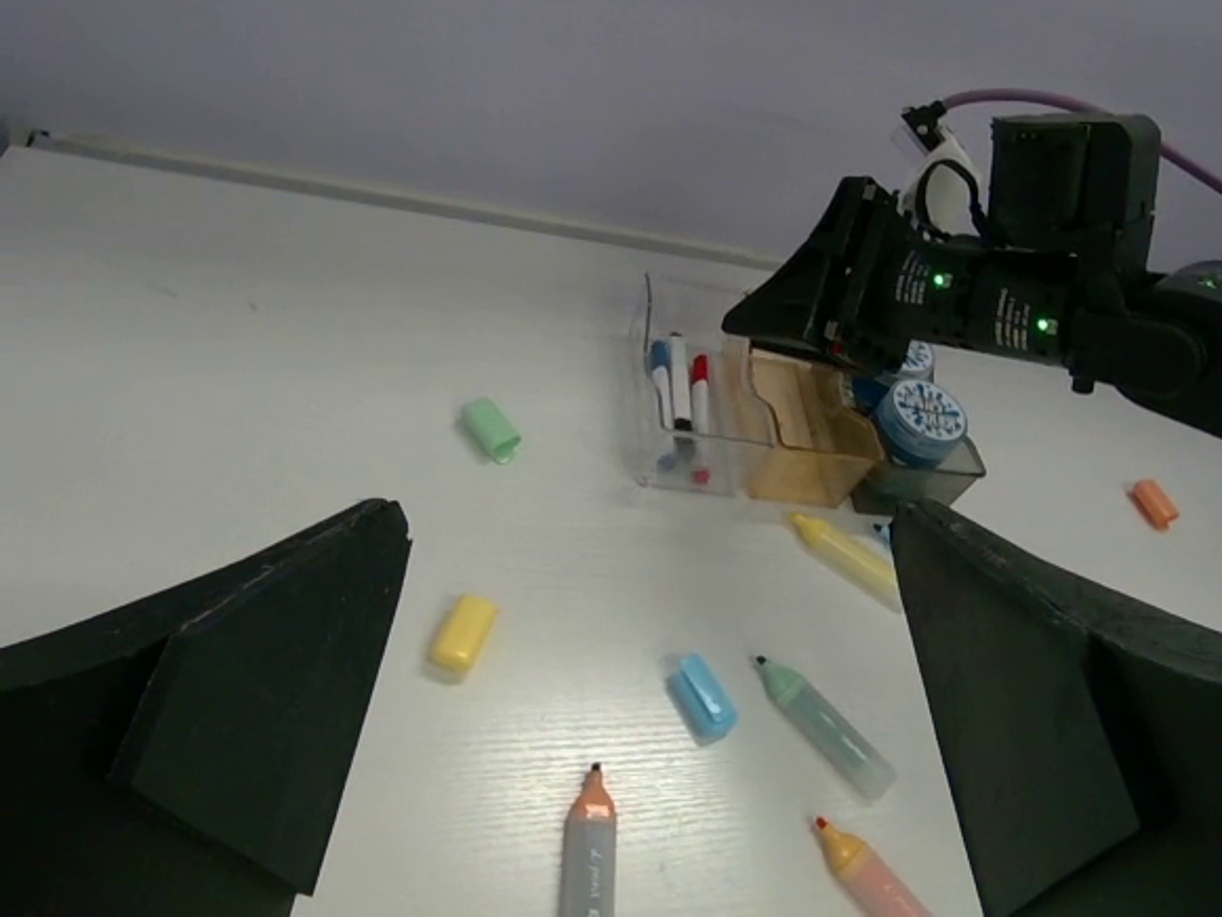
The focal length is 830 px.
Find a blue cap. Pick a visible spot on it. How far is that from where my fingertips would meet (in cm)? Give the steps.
Where the fingertips would meet: pixel (646, 514), depth ≈ 14.9 cm
Blue cap: pixel (703, 701), depth ≈ 45.9 cm
Forward = object depth − fingertip depth = 45.9 − 14.9 = 31.0 cm
Right of the fingertips ≈ 2.0 cm
Down from the fingertips ≈ 13.9 cm
Total distance = √(forward² + right² + down²) = √(31.0² + 2.0² + 13.9²) = 34.0 cm
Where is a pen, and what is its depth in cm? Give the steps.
Pixel: (592, 823)
Opposite edges: (564, 839), (615, 841)
Span in pixels = √((615 − 564)² + (841 − 839)²) = 51 px
Real span ≈ 2.4 cm
Depth = focal length × real span / span in pixels = 830 × 2.4 / 51 = 39.1 cm
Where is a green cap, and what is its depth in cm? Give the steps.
Pixel: (493, 432)
Opposite edges: (469, 402), (512, 456)
Span in pixels = √((512 − 469)² + (456 − 402)²) = 69 px
Real span ≈ 4.6 cm
Depth = focal length × real span / span in pixels = 830 × 4.6 / 69 = 55.3 cm
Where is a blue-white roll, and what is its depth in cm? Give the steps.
Pixel: (918, 417)
Opposite edges: (890, 393), (950, 452)
Span in pixels = √((950 − 890)² + (452 − 393)²) = 84 px
Real span ≈ 6.0 cm
Depth = focal length × real span / span in pixels = 830 × 6.0 / 84 = 59.3 cm
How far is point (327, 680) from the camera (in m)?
0.12
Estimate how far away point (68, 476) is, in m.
0.44
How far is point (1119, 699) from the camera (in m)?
0.07
